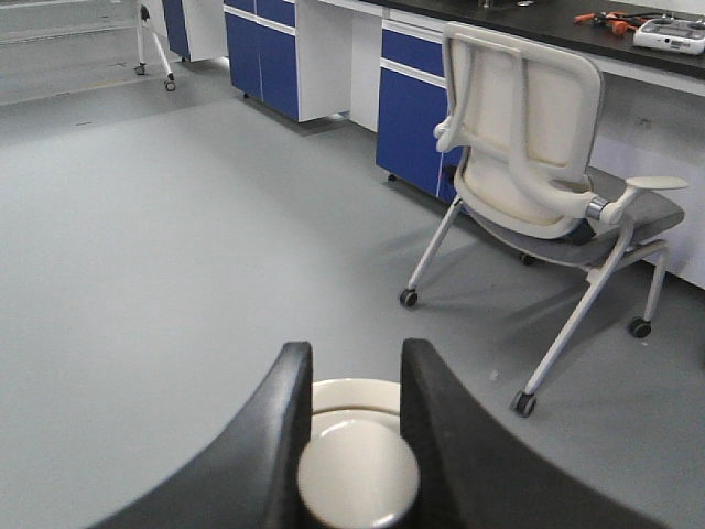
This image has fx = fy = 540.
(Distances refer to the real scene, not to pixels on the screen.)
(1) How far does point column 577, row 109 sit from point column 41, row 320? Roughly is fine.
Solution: 1.6 m
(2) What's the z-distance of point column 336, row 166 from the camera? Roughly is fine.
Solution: 2.7 m
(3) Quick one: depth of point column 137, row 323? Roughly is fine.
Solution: 1.6 m
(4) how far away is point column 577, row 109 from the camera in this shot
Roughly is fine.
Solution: 1.0 m
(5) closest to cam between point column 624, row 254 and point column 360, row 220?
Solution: Point column 624, row 254
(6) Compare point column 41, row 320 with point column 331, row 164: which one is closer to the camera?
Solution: Point column 41, row 320
